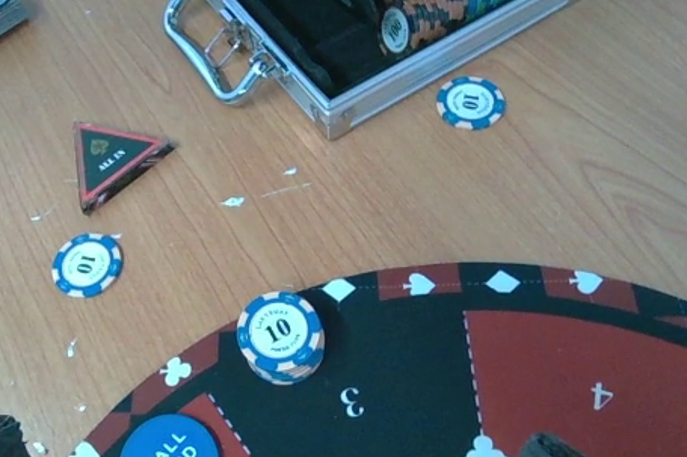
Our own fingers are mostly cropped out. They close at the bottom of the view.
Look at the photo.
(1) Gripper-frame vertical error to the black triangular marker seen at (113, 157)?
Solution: For the arm to point straight at the black triangular marker seen at (113, 157), its up/down shift in the tool frame is 4.4 centimeters down.
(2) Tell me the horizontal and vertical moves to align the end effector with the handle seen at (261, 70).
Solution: Move the gripper 0.8 centimeters left and 0.4 centimeters up.
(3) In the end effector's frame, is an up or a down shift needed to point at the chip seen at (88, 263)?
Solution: In the tool frame, the vertical direction toward the chip seen at (88, 263) is down.
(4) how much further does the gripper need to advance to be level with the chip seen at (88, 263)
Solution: About 22.2 centimeters along the axis.
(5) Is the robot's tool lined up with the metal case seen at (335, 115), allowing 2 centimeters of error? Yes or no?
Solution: no
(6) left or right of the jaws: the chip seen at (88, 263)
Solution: Easy: left.
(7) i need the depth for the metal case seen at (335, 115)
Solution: Maybe 33.8 centimeters.
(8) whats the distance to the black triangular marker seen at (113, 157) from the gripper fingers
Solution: Distance is 29.2 centimeters.
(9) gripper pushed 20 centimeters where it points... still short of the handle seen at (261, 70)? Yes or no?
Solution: yes
